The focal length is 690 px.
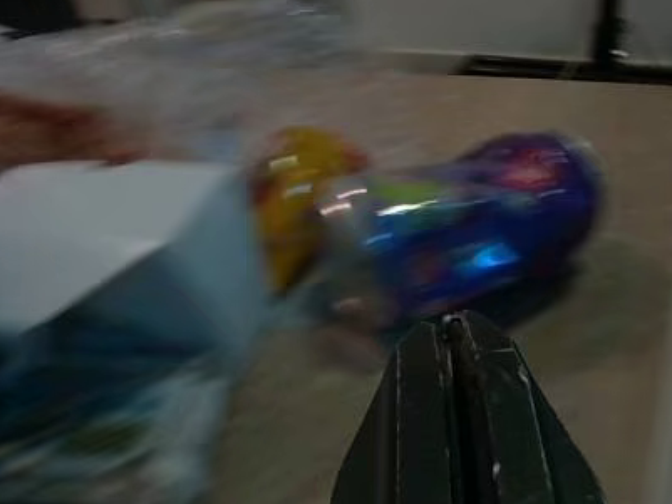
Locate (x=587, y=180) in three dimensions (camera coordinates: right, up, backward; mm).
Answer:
(92, 26, -245)

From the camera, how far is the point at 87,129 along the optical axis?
0.296 metres

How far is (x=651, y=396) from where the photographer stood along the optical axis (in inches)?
8.12

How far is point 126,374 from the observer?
0.219 meters

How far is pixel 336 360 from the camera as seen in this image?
234mm

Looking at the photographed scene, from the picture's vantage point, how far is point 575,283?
25.7cm

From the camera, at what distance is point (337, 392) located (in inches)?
8.75

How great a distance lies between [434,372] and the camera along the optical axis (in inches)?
3.39

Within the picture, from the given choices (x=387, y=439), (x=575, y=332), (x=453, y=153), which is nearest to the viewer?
(x=387, y=439)

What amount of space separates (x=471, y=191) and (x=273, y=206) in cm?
7.8

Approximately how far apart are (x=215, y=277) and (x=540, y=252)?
0.365 ft

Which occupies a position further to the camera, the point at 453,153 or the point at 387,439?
the point at 453,153

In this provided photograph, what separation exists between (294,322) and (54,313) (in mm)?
92

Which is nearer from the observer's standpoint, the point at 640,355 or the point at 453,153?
the point at 640,355

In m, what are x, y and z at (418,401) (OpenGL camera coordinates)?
(0.010, -0.018, -0.081)

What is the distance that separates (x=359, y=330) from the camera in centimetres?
24.4
